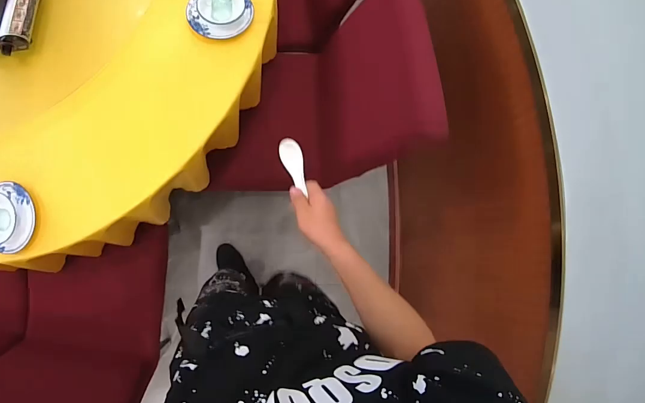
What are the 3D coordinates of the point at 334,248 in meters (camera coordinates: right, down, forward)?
(0.020, 0.071, 0.565)

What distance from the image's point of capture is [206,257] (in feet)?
4.72

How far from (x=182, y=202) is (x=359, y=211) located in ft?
2.58

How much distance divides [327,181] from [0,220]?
0.88 meters

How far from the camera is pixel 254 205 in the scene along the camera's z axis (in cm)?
148.7

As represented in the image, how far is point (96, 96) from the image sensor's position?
69.7 cm

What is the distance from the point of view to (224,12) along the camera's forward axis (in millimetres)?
746

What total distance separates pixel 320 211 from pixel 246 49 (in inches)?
17.23

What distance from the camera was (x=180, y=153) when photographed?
0.72 m

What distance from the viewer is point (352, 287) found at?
0.55 metres

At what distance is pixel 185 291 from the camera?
1.41 m

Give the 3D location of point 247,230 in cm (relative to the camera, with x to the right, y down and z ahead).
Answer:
(-30.2, 12.0, 148.4)

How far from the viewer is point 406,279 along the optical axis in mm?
1472

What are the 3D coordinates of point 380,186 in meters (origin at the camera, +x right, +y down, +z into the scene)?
(0.269, -0.066, 1.694)

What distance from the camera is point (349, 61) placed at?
84.4 centimetres

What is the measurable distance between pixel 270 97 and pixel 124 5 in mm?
507
